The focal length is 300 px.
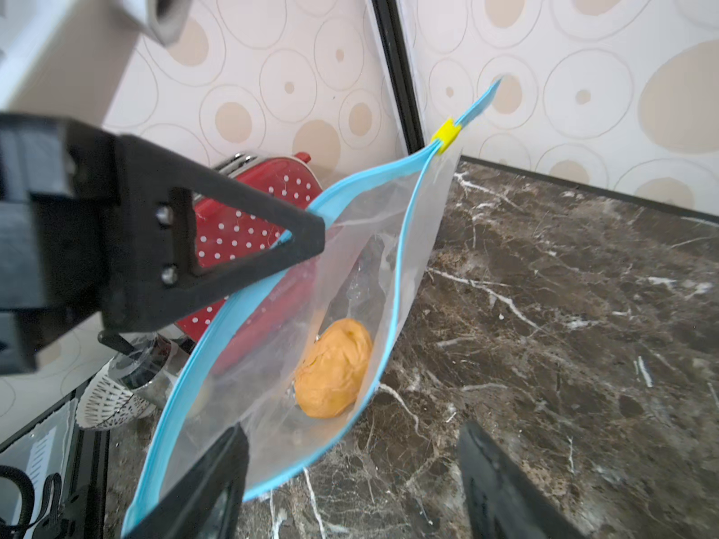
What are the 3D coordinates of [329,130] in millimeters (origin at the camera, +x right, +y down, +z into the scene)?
(-58, -253, 584)

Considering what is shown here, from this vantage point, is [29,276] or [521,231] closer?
[29,276]

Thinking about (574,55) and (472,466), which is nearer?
(472,466)

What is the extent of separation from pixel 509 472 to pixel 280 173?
36.2 cm

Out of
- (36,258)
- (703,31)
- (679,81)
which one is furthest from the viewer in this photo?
(679,81)

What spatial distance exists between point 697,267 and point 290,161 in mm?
446

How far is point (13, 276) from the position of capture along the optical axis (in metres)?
0.075

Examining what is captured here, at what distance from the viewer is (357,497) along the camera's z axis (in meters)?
0.273

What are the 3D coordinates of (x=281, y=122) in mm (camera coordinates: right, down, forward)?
(-139, -243, 528)

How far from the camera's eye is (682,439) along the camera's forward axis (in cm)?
23.0

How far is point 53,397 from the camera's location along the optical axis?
1.650ft

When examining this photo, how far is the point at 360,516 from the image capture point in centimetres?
26.4

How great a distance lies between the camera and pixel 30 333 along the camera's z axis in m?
0.081

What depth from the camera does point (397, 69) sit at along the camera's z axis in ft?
1.924

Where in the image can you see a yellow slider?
(446, 132)

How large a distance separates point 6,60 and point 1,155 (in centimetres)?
3.7

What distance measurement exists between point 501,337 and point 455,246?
0.146m

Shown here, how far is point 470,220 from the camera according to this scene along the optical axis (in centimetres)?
45.7
